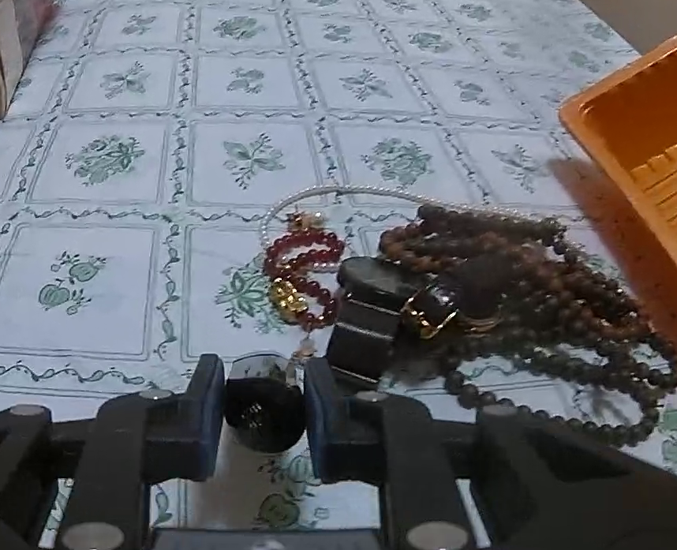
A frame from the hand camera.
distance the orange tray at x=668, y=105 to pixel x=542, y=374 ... 0.24 m
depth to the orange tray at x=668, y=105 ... 0.35 m
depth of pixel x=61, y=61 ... 0.39 m
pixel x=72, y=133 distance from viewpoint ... 0.32 m
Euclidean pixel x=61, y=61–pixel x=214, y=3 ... 0.17 m
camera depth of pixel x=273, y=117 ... 0.36 m
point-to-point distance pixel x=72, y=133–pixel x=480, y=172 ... 0.25 m
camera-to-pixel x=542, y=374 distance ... 0.25 m
